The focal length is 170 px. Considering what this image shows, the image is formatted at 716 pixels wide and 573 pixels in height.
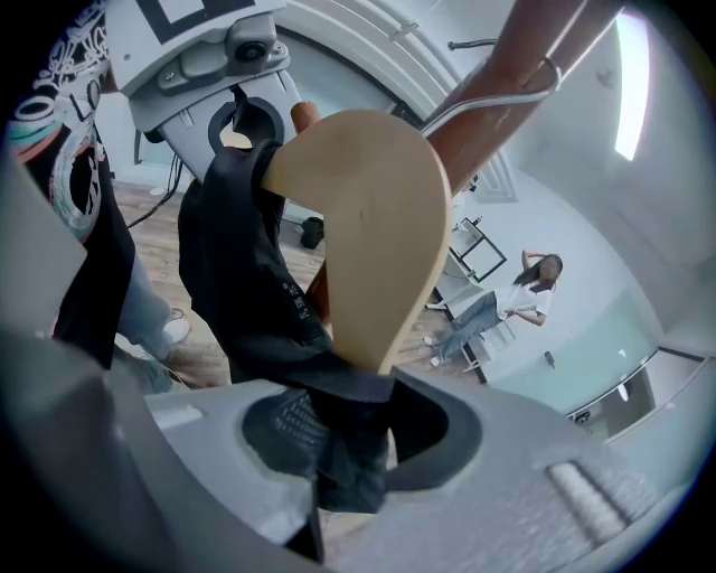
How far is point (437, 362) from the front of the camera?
64.70 inches

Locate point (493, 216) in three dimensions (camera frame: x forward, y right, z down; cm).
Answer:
(209.5, 205.4, -101.2)

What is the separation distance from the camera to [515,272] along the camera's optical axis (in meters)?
1.805

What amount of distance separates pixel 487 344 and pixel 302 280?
7.680 ft

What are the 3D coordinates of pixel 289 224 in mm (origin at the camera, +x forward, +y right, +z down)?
(1873, -834, -694)

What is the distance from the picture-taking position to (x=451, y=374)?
168.1 centimetres

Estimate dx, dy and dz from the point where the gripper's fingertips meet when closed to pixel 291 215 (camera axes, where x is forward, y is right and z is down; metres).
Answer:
(1.756, -0.802, -0.855)

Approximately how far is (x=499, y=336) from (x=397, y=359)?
5.078ft

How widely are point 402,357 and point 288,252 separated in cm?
149.9

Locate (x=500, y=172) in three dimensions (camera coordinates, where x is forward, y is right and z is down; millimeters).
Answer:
(1589, 1836, -1430)

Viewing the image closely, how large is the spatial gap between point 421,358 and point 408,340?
228 mm

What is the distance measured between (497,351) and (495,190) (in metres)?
2.421

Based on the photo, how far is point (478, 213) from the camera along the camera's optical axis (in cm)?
229.3

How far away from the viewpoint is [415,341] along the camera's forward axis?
1738mm

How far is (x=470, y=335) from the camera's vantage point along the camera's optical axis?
4.774 feet

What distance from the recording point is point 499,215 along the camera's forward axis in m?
2.028

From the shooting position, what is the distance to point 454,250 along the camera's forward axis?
2.155 metres

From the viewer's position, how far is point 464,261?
1993 mm

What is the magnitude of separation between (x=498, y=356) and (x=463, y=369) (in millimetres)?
529
